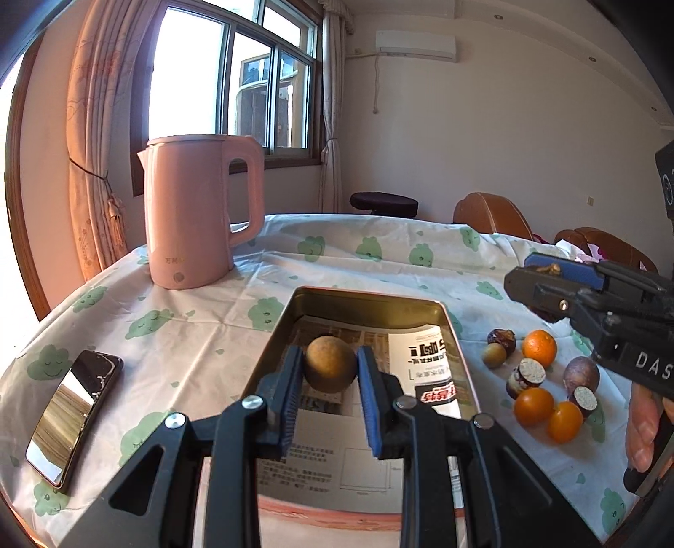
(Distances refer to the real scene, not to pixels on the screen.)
> Determine the distance from the point at (x=449, y=296) to the point at (x=214, y=94).
1.520 m.
> What's the depth of the point at (x=214, y=94) in this frame?
1.024 m.
> How far do you reckon the point at (x=160, y=341) is from the point at (x=298, y=124)?
2.281 m.
> Say the depth of the point at (x=449, y=296).
0.339 m.
